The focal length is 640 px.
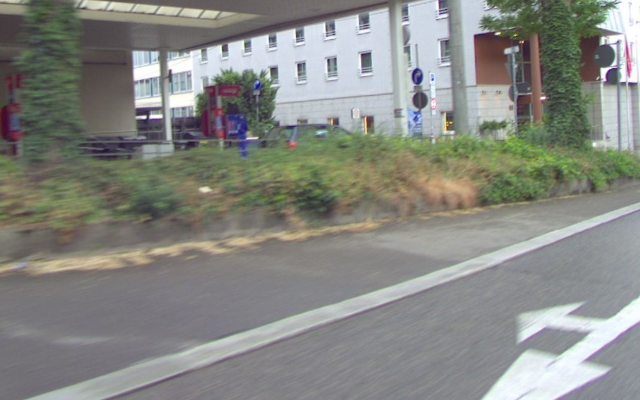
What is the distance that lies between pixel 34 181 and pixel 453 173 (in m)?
8.06

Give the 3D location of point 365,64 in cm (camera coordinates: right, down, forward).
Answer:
(305, -887, 4382)

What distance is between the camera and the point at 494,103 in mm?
38930

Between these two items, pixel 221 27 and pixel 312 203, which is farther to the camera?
pixel 221 27

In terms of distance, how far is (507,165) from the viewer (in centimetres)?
1303

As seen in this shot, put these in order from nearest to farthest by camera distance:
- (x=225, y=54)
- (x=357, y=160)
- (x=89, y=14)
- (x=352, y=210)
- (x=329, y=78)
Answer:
(x=352, y=210), (x=357, y=160), (x=89, y=14), (x=329, y=78), (x=225, y=54)

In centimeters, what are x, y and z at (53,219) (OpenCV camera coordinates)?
(-272, 22, 627)

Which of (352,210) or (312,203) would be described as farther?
(352,210)

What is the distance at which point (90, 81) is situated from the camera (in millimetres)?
27481

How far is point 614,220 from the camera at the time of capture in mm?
11271

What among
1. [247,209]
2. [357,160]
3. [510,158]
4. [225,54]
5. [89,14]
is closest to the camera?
[247,209]

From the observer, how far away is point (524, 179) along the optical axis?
13388 mm

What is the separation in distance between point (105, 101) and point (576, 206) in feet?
70.3

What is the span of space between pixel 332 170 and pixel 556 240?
3.05 metres

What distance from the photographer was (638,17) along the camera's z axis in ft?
164

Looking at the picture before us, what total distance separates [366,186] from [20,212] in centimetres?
545

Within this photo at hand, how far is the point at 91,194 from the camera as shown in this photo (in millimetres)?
6776

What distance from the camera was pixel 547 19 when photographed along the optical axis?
17279 millimetres

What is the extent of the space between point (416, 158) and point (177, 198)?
5.17m

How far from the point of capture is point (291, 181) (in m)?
8.96

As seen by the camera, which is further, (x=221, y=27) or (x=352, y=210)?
(x=221, y=27)

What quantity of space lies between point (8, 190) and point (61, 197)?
61cm

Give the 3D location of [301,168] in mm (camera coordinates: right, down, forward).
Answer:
(-285, -427, 9244)
